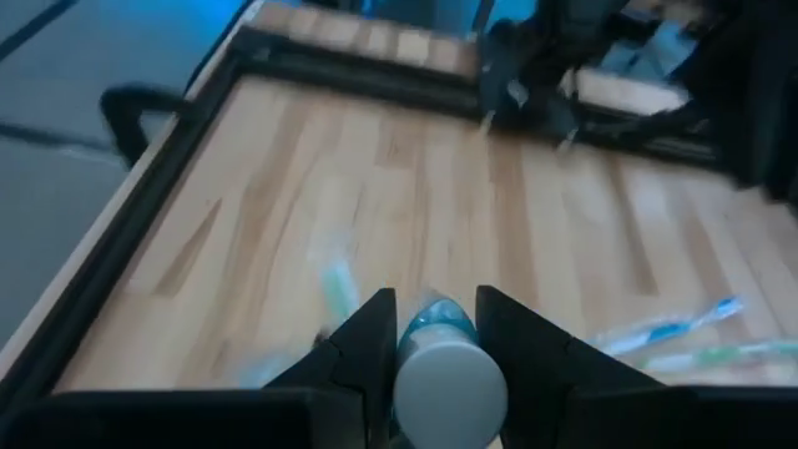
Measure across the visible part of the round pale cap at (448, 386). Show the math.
True size ~ 2.1 cm
Edge pixels: (394, 386), (505, 386)
Apparent size = 505 - 394 = 111 px
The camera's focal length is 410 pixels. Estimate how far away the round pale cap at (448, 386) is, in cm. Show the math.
Depth = focal length * true size / apparent size = 410 * 2.1 / 111 = 7.8 cm
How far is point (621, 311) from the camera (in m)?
0.385
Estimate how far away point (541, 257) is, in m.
0.407
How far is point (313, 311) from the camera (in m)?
0.335
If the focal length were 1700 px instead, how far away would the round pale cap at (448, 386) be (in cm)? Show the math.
Depth = focal length * true size / apparent size = 1700 * 2.1 / 111 = 32.2 cm
